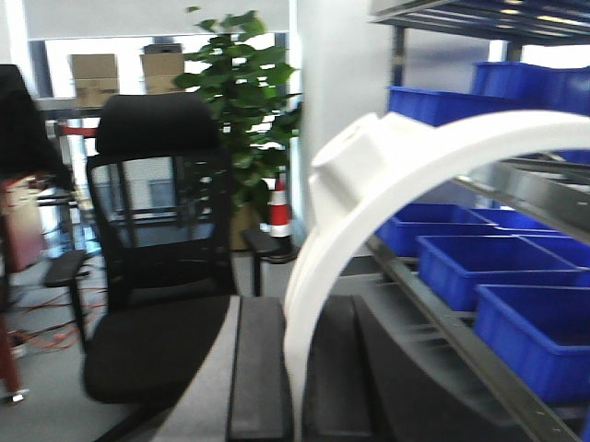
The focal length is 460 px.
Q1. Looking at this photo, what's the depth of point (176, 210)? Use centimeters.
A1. about 157.1 cm

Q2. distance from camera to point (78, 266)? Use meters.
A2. about 1.278 m

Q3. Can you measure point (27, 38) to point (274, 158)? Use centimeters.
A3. about 161.2 cm

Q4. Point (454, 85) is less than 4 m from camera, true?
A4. yes

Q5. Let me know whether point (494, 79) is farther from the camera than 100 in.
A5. no

